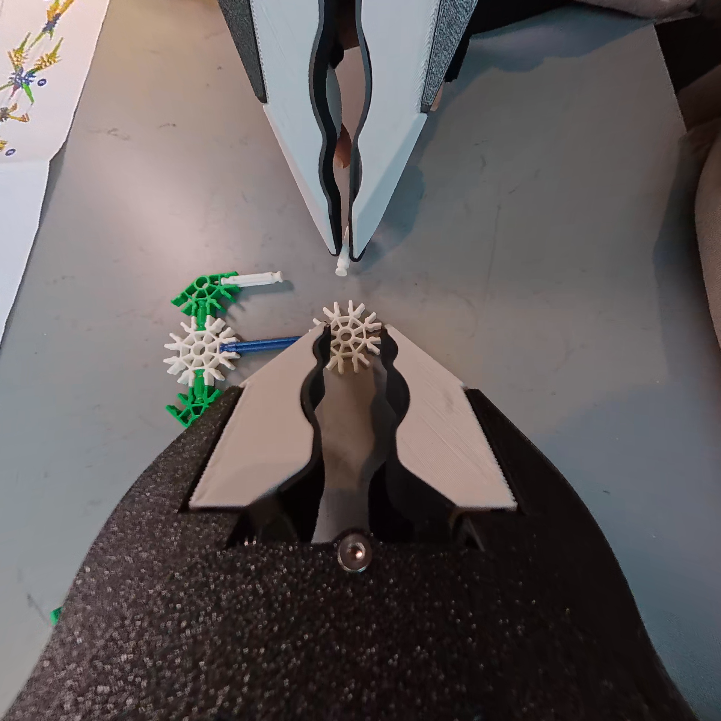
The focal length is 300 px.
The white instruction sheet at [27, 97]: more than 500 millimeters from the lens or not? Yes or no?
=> No
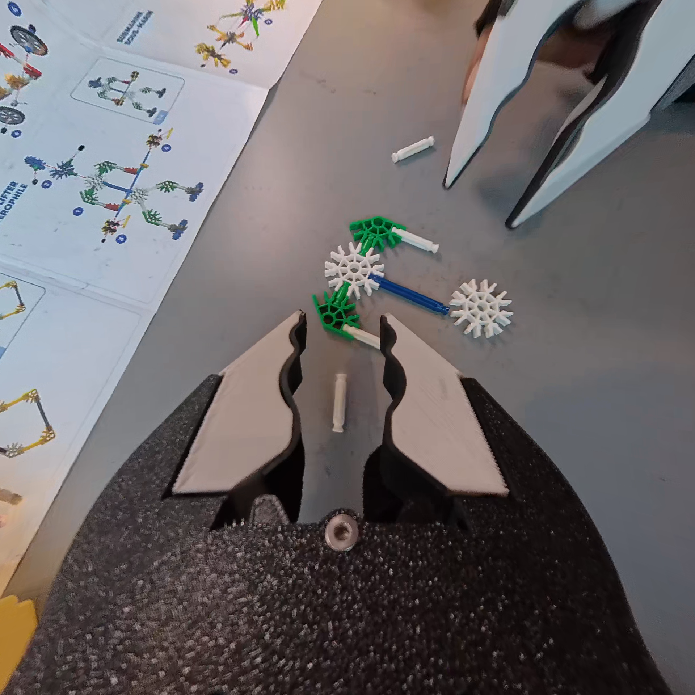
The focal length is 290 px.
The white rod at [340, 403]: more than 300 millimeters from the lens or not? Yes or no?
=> No
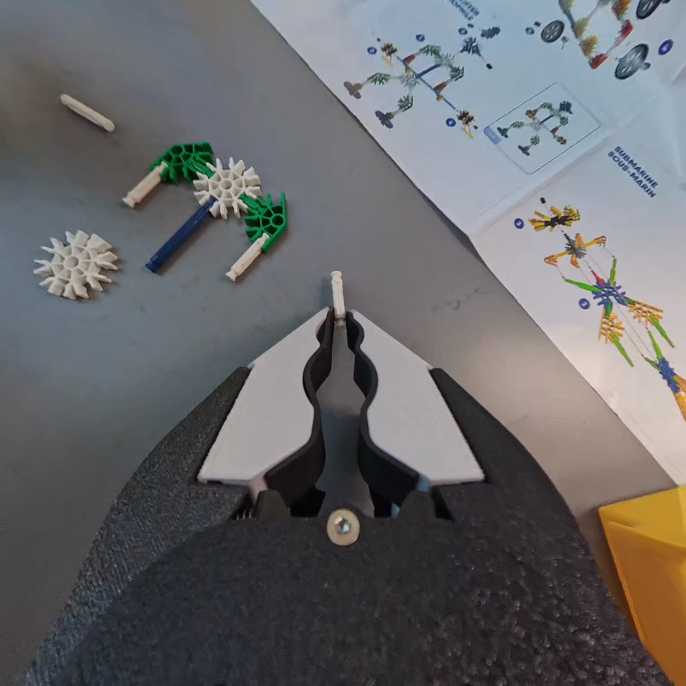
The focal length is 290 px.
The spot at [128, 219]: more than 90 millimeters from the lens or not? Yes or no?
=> Yes
